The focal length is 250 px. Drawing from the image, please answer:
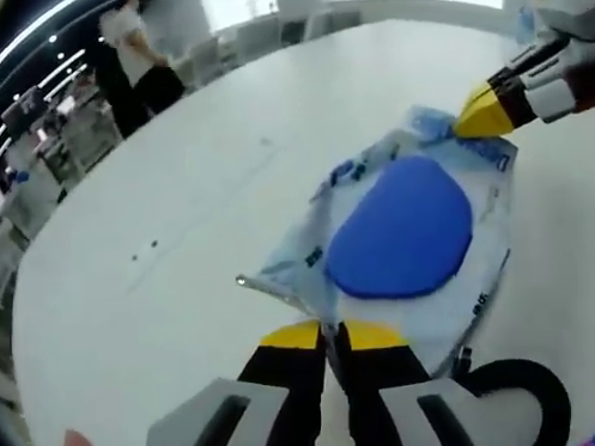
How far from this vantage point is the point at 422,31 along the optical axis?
2.601ft

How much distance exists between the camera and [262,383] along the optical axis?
66 millimetres

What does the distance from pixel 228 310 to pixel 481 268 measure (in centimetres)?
17.9

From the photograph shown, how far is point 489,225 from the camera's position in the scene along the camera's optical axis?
0.430 feet

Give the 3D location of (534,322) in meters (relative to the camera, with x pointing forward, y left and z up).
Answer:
(0.107, -0.158, -0.072)

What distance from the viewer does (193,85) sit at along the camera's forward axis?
2.14 meters

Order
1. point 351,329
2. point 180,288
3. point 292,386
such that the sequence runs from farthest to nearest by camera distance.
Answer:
point 180,288
point 351,329
point 292,386

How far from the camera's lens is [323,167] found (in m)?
0.27

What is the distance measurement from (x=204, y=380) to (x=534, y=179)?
356 millimetres

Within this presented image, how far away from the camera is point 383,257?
137 millimetres

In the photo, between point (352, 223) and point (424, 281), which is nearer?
point (424, 281)

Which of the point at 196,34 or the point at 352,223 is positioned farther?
the point at 196,34

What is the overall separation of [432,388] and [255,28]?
8.903 ft

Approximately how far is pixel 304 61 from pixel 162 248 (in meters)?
0.64

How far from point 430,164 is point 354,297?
11.0cm

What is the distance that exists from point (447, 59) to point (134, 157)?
79.4 cm

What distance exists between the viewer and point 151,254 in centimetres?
25.0

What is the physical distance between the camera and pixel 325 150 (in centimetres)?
28.8

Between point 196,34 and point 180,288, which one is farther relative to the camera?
point 196,34

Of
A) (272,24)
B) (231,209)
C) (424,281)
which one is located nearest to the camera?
(424,281)

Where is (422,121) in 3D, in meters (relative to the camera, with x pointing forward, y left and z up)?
(0.172, -0.097, 0.081)

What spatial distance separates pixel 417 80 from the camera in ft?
1.25

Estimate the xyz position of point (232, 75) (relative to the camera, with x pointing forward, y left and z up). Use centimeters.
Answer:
(71.6, 22.7, 47.4)
